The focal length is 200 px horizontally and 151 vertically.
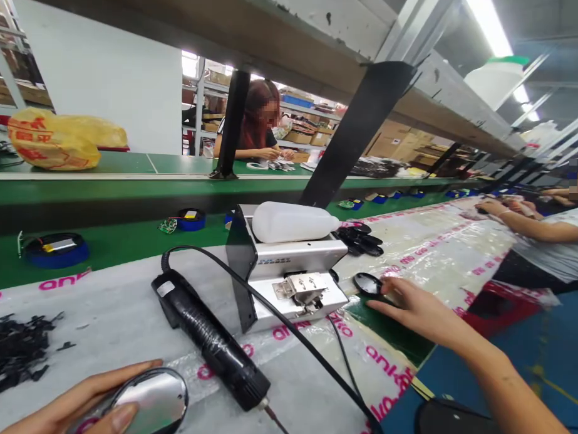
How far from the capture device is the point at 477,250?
2.433ft

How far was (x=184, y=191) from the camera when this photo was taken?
537 millimetres

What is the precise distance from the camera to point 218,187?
24.17 inches

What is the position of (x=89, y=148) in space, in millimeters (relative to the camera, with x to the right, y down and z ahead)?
(-555, -253, 470)

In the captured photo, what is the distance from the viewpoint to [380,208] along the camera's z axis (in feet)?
3.212

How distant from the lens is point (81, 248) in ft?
0.865

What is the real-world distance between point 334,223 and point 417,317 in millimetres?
220

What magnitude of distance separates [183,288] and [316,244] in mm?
186

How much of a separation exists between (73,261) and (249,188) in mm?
498

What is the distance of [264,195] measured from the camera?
64.6cm

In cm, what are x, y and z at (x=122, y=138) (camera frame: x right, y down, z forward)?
(-50.2, -31.6, 52.1)

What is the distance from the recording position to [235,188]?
630 mm

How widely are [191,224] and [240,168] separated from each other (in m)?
0.604

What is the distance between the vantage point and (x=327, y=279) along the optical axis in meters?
0.288

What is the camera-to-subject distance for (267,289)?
240 mm

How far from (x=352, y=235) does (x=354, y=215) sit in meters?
0.321

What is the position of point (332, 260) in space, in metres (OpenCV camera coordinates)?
(0.058, 0.078, 0.280)
